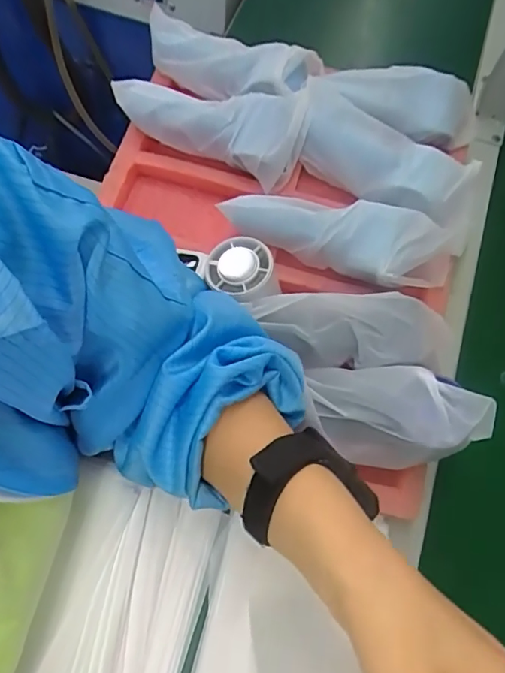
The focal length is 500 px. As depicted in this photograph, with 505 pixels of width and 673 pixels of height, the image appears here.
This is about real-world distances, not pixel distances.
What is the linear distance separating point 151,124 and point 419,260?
0.275 m

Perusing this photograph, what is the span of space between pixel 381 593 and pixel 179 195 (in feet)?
1.274

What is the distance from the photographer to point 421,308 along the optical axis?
0.409 m

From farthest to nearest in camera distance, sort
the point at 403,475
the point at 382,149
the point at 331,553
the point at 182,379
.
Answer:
the point at 382,149, the point at 403,475, the point at 182,379, the point at 331,553

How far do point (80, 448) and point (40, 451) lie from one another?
67 millimetres

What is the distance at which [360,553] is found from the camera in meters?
0.240

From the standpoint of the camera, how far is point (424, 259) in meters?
0.418

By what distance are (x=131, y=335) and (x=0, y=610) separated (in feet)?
0.539

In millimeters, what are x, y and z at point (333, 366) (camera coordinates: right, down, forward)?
(64, 24, 397)

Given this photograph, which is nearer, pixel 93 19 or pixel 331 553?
pixel 331 553

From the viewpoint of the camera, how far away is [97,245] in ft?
0.787

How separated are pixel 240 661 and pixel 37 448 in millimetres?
223

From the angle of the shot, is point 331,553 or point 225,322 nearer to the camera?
point 331,553

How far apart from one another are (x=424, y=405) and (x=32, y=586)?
270mm

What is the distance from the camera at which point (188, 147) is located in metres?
0.471

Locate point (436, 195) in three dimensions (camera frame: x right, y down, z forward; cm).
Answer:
(16.4, -12.6, 44.7)

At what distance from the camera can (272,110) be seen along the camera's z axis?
0.453 m

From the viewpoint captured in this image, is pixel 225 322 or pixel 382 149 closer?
pixel 225 322

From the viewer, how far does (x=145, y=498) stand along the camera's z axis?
0.373 m

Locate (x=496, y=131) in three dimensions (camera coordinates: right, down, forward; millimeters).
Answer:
(268, -225, 550)

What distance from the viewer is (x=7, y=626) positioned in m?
0.274

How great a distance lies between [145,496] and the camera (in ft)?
1.225

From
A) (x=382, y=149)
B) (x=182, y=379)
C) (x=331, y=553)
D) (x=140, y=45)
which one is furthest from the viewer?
(x=140, y=45)
